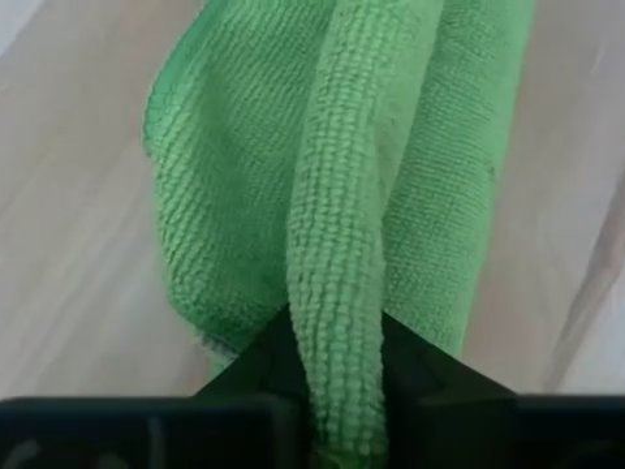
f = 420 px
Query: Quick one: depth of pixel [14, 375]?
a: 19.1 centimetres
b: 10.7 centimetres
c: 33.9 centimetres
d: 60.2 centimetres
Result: b
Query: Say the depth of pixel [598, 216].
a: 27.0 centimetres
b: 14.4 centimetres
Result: b
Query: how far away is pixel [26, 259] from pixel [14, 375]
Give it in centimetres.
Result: 3.1 centimetres
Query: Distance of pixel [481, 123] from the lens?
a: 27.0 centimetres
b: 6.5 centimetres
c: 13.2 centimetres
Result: c
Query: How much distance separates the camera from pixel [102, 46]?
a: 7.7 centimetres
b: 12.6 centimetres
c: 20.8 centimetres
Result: b
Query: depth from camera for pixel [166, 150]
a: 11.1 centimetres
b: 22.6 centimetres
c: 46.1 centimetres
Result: a
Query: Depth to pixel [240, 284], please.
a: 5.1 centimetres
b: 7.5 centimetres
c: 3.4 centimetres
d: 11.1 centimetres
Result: d
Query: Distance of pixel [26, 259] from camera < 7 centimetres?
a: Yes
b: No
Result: b
